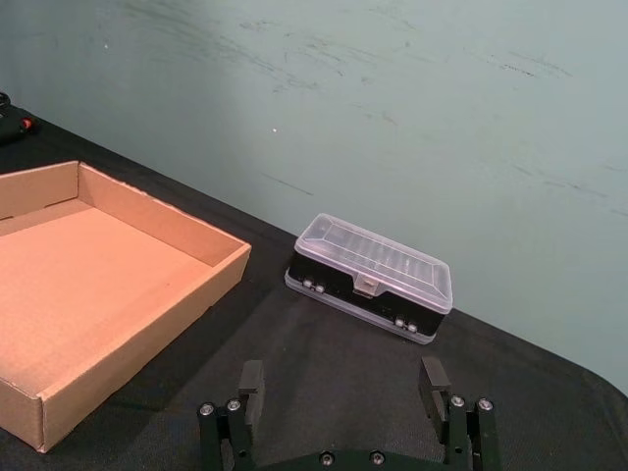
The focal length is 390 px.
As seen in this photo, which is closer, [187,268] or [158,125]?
[187,268]

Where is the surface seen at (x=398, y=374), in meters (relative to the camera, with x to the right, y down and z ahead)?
(0.072, 0.117, 0.326)

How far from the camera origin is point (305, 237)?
1.244 ft

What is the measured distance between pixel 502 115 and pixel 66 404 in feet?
2.072

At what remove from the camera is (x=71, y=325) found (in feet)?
0.852

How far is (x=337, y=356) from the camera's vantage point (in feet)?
1.053

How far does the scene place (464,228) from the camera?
2.184 feet

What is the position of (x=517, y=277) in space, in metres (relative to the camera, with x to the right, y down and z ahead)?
(0.353, 0.071, 0.665)

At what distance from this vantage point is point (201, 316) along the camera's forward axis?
1.014ft

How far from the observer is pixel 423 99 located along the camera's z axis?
0.616 meters

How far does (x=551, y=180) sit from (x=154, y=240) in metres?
0.574

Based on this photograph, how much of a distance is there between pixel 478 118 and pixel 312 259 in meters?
0.408

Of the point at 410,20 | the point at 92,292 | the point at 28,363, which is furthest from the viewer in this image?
the point at 410,20

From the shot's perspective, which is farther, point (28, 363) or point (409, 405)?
point (409, 405)

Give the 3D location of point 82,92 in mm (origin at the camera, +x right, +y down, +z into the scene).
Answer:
(-505, -315, 838)

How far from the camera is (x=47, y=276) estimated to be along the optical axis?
0.292m

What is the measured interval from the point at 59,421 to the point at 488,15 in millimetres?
661

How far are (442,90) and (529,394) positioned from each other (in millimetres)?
449

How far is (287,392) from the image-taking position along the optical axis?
0.894 feet

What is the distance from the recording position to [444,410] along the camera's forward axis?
0.135m

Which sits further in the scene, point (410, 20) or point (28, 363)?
point (410, 20)

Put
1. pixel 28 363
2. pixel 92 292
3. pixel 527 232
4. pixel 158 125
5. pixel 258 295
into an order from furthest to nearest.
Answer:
pixel 158 125, pixel 527 232, pixel 258 295, pixel 92 292, pixel 28 363

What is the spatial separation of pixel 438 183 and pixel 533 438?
427 mm
